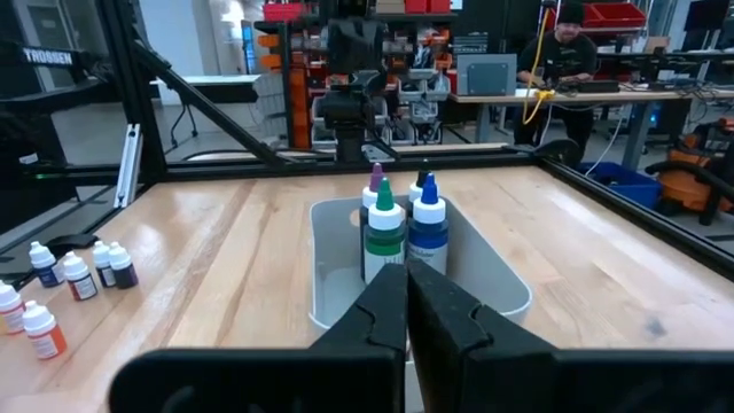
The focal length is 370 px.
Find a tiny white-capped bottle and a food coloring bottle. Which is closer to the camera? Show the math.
Tiny white-capped bottle: at (47, 270), depth ≈ 37.5 cm
Food coloring bottle: at (385, 225), depth ≈ 30.5 cm
Depths: 30.5 < 37.5
Closer: food coloring bottle
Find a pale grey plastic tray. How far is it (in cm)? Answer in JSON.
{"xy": [477, 269], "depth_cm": 30.0}
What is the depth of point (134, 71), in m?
0.60
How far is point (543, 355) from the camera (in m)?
0.04
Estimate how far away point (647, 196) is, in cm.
234.1
